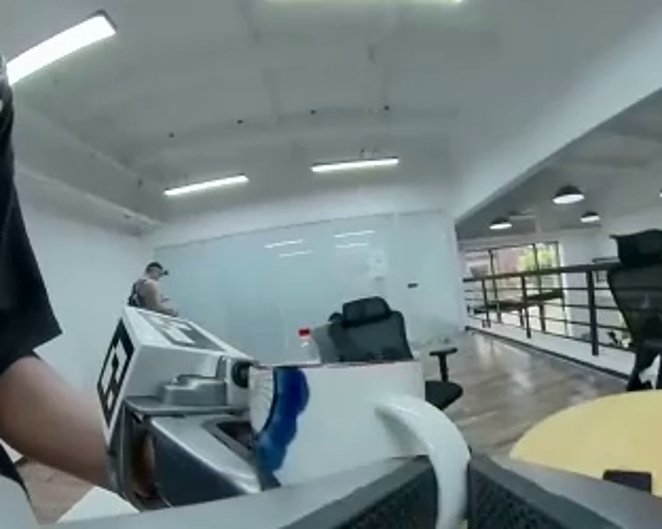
Question: What's the camera depth reading for the point at (326, 32)?
Answer: 331 cm

Question: Based on this photo, what's the distance between the point at (593, 354) and the point at (208, 216)?
Answer: 630 cm

Question: Tell me how far into the scene the point at (608, 111) sits, measured from the camera.
Answer: 179 cm

Question: am i right that the point at (208, 216) is further from camera than the point at (506, 134)
Yes or no?
Answer: Yes

